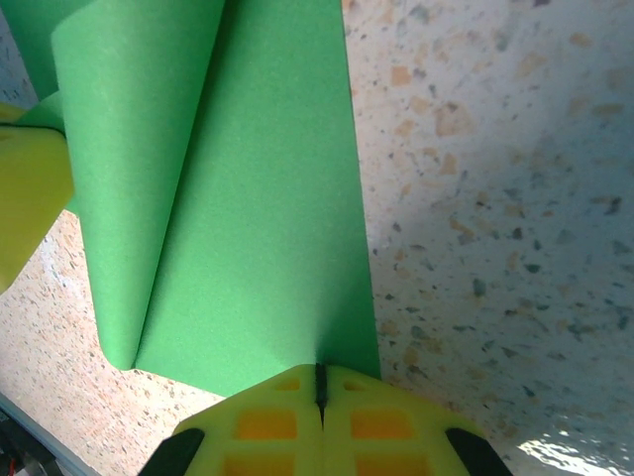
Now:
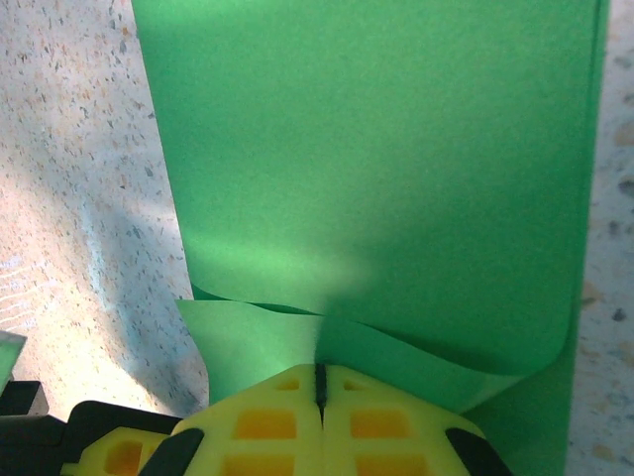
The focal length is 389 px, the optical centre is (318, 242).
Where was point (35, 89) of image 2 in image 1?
out of view
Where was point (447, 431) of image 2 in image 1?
on the gripper
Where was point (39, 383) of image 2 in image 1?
out of view
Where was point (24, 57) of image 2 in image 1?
out of view
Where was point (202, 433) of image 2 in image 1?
on the gripper
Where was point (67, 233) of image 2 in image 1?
out of view
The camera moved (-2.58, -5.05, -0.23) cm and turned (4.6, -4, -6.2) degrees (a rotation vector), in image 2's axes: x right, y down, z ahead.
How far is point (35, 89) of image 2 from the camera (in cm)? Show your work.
Match in image 1: out of view, so can't triangulate
Estimated depth ≈ 15.6 cm
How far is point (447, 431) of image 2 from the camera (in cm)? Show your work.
Match in image 1: it moves with the camera, so can't triangulate
Estimated depth ≈ 6.2 cm
